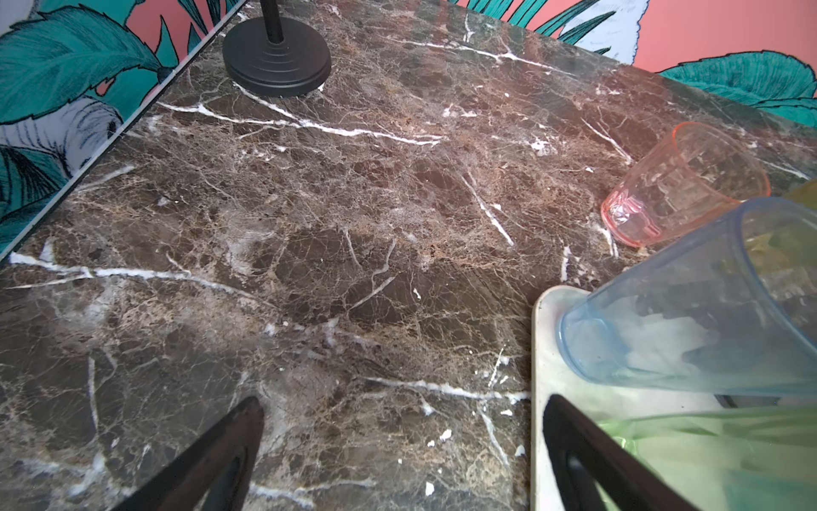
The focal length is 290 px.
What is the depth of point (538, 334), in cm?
23.5
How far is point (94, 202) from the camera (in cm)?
22.8
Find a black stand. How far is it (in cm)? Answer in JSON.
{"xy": [276, 52], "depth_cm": 30.7}
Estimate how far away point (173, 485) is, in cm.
6.1
